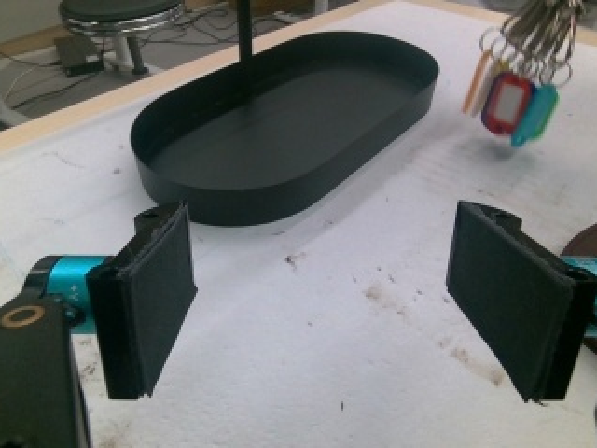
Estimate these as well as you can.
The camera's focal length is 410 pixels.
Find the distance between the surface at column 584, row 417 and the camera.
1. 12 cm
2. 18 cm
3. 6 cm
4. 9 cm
2. 18 cm
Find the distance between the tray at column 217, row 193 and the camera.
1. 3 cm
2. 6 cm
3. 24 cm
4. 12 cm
3. 24 cm
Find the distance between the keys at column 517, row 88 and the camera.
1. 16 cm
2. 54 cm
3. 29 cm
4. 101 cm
3. 29 cm
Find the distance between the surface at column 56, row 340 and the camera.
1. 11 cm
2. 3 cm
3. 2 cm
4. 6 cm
4. 6 cm
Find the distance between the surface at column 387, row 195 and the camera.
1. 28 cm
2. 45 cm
1. 28 cm
